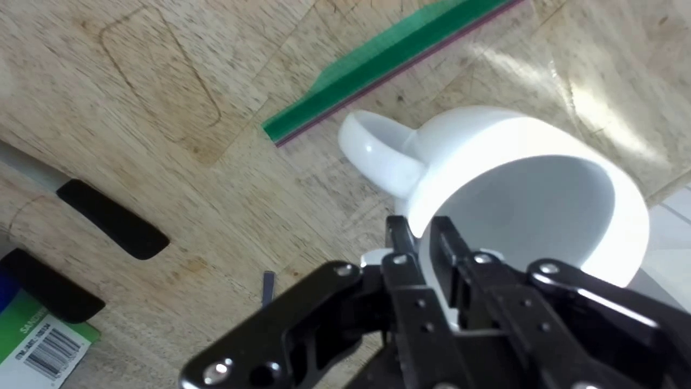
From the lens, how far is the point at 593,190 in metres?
0.173

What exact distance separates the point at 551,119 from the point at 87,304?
1.155ft

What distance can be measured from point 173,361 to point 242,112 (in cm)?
23.5

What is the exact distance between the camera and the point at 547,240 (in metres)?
0.203

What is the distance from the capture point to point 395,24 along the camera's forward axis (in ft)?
0.718

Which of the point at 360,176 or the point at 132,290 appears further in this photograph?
the point at 132,290

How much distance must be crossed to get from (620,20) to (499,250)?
5.60 inches

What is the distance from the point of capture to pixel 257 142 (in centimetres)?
25.1

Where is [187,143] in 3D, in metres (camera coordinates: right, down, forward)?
(-0.102, -0.034, 0.252)

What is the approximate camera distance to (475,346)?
0.091 meters

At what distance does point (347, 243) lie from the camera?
286 millimetres

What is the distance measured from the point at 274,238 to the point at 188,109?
4.07 inches

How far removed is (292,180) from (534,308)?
191 mm

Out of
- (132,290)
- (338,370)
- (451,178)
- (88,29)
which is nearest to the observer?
(451,178)

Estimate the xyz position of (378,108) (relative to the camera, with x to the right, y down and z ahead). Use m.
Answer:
(0.018, -0.054, 0.241)

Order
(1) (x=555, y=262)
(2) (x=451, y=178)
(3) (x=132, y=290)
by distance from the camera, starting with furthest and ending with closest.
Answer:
(3) (x=132, y=290) → (2) (x=451, y=178) → (1) (x=555, y=262)

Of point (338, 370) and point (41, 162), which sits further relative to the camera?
point (338, 370)

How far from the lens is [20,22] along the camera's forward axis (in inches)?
8.66

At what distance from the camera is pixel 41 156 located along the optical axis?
25.6cm

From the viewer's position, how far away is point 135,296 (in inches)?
12.19

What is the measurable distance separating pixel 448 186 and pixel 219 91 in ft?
0.514

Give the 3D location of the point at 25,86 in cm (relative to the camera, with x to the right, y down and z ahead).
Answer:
(-19.1, -6.6, 23.6)
